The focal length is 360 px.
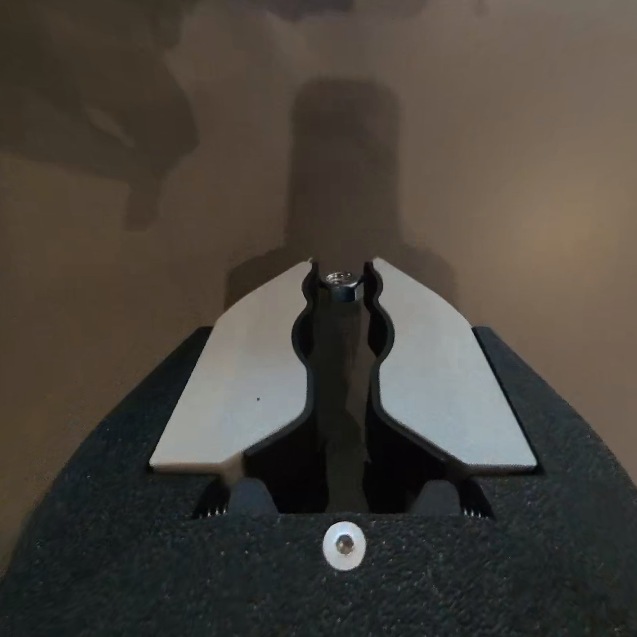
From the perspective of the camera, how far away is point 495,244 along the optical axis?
0.155m

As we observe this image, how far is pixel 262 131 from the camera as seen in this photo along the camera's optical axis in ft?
0.531

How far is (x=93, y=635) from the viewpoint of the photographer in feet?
0.149

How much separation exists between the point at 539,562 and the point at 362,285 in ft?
0.329

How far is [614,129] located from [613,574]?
0.201 m

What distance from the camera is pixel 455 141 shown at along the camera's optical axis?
0.161 meters

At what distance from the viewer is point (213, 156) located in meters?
0.160

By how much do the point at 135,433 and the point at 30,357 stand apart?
0.358ft

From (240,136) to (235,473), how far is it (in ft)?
0.482

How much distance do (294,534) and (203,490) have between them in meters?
0.019

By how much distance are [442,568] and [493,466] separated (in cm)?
2.1

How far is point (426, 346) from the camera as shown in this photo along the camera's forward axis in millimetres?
86

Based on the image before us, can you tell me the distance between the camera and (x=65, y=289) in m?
0.153

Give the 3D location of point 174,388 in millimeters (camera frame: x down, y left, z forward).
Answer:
(14, 30, 80)

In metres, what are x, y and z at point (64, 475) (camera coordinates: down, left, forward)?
(0.026, 0.042, 0.066)

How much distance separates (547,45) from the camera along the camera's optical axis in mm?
167

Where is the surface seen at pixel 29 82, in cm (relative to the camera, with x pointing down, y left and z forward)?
(-10.5, 12.6, 16.4)

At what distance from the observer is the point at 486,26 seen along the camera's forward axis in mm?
169
